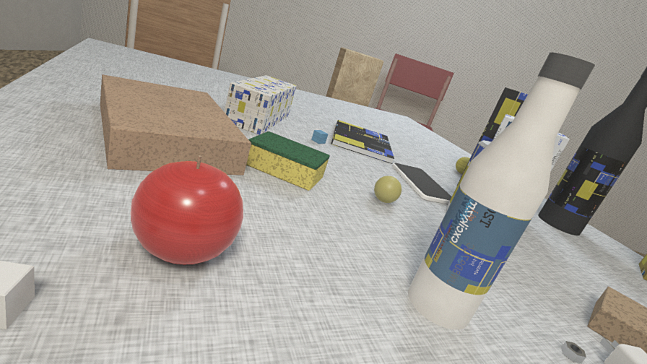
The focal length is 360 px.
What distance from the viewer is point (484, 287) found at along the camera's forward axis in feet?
0.984

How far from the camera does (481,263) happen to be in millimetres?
288

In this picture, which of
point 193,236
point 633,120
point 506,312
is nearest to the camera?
point 193,236

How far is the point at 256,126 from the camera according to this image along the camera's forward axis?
24.98 inches

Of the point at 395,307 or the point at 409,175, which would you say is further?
the point at 409,175

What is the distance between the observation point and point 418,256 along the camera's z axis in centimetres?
41.6

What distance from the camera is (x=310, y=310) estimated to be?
0.931 ft

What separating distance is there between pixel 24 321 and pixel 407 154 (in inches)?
29.39

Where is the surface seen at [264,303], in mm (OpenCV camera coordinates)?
(-45, 93, 276)

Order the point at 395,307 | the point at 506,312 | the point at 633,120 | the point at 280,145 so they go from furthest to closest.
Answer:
the point at 633,120 → the point at 280,145 → the point at 506,312 → the point at 395,307

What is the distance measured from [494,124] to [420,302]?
45.9 cm

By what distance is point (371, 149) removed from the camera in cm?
73.7

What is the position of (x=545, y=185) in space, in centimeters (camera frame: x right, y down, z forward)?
(16.6, 0.2, 26.9)

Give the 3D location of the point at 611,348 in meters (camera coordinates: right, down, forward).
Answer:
(0.267, 0.154, 0.335)

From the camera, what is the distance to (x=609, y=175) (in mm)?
616

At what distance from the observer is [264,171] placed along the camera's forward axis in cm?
49.5

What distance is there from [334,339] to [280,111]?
542 millimetres

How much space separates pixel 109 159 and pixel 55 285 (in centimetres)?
17.8

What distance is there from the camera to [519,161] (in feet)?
0.865

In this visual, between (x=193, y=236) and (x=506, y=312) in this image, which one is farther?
(x=506, y=312)

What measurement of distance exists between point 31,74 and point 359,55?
4.500ft

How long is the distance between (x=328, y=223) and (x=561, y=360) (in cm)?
25.4
